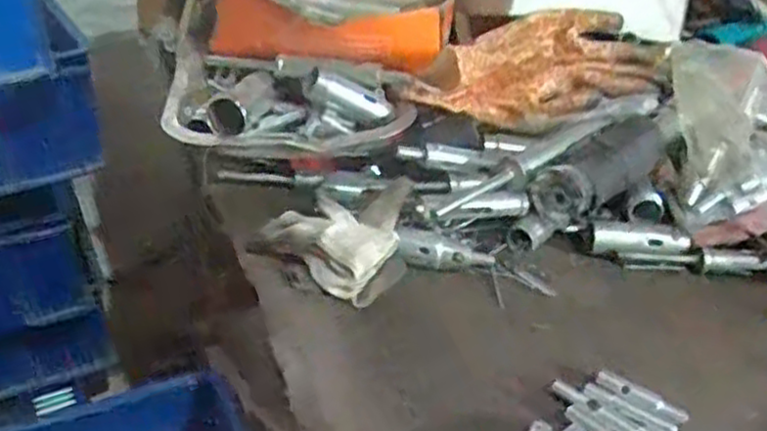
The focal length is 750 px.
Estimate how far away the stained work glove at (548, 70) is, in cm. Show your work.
Opposite edges: (397, 96), (619, 15)
True span: about 17.8 cm
Apparent span = sqrt((619 - 397)^2 + (96 - 15)^2) = 236 px
Distance from the camera = focal length * true span / apparent span = 750 * 17.8 / 236 = 56.6 cm
